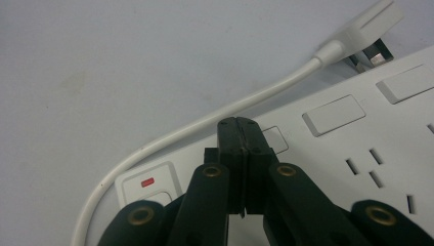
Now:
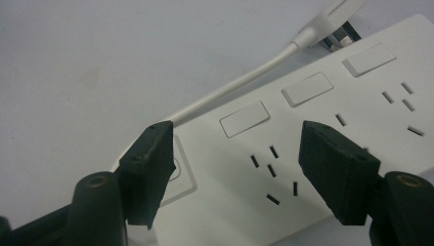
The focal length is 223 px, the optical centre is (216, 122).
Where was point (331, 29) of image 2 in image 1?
[363, 44]
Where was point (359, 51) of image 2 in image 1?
[397, 73]
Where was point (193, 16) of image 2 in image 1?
[199, 21]
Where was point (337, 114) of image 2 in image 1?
[371, 149]
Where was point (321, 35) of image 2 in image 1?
[350, 51]
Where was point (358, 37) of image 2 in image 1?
[390, 55]
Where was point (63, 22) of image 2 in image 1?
[51, 18]
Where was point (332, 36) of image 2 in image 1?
[361, 52]
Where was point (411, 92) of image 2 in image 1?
out of view
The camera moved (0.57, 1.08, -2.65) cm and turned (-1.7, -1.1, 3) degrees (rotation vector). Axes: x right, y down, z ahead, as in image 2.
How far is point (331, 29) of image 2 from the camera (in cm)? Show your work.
Same point in image 1: (363, 44)
Lens distortion: small
Without the rotation = (363, 44) rotated by (1.7, 1.1, -3) degrees = (366, 28)
Parallax in x = 366 − 331 = 35 px
Pixels from centre = 366 − 216 = 150 px
Depth = (focal length × move right − pixels from centre × move ahead) / parallax = (223 × 0.57 − 150 × (-2.65)) / 35 = (127.11 − (-397.5)) / 35 = 524.61 / 35 = 15.0 cm
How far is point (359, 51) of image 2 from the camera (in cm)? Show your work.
Same point in image 1: (397, 73)
Lens distortion: small
Without the rotation = (397, 73) rotated by (1.7, 1.1, -3) degrees = (403, 55)
Parallax in x = 403 − 359 = 44 px
Pixels from centre = 403 − 216 = 187 px
Depth = (focal length × move right − pixels from centre × move ahead) / parallax = (223 × 0.57 − 187 × (-2.65)) / 44 = (127.11 − (-495.55)) / 44 = 622.66 / 44 = 14.2 cm
